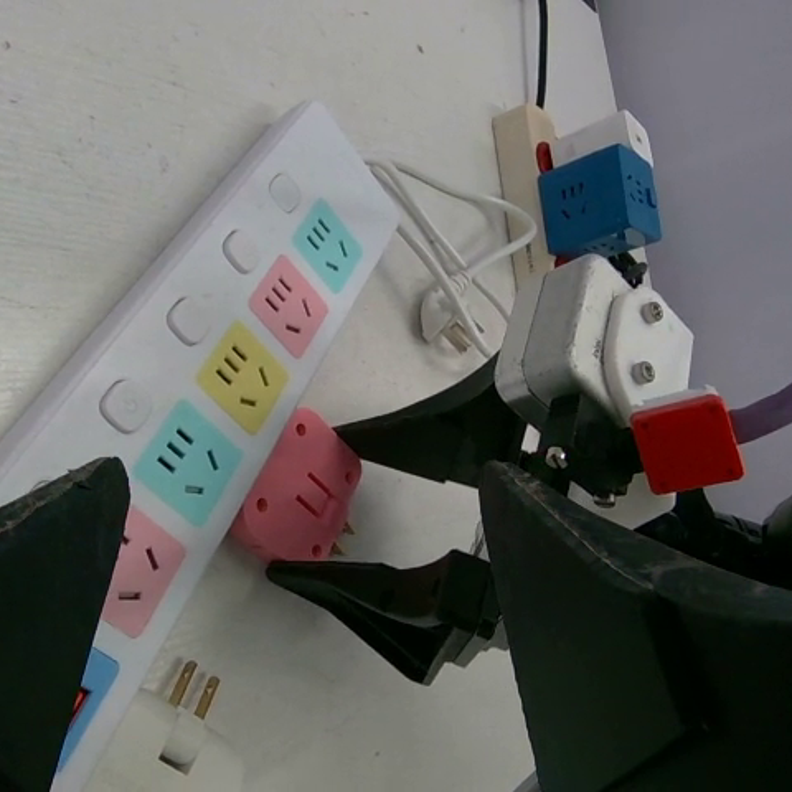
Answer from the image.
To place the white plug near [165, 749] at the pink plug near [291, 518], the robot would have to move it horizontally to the right in the image.
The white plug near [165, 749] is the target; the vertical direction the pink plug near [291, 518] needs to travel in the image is down.
